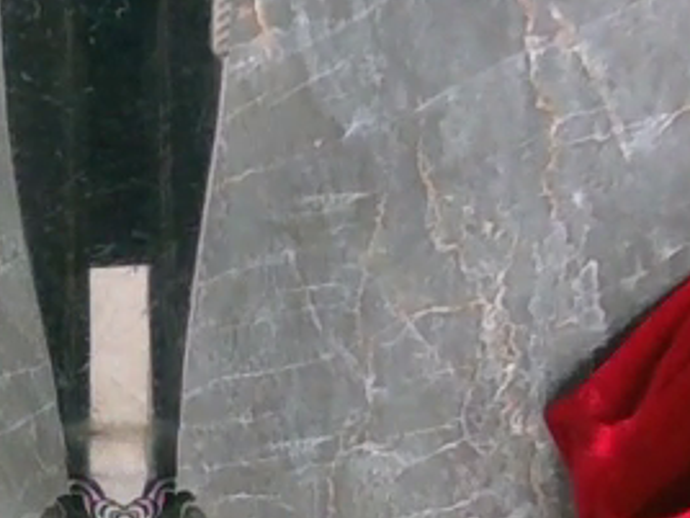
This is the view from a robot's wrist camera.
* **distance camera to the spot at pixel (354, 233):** 20.7 centimetres.
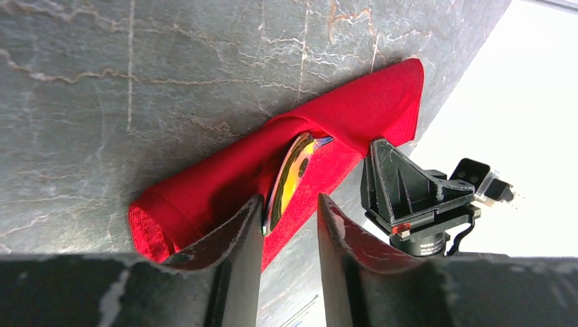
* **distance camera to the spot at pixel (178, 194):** 10.7 centimetres.
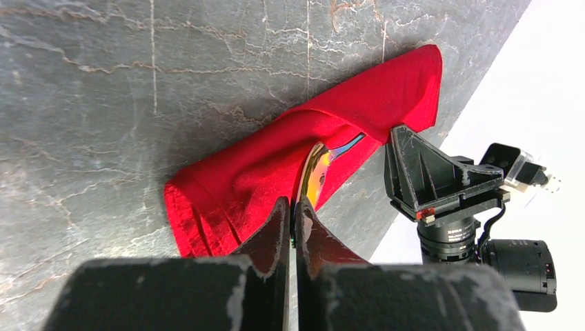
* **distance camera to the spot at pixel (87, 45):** 9.1 centimetres.
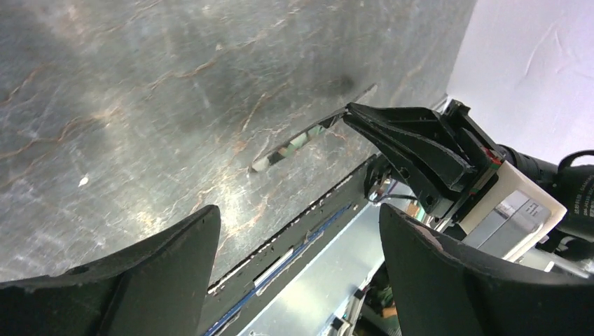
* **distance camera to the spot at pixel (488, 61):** 65.7 centimetres.
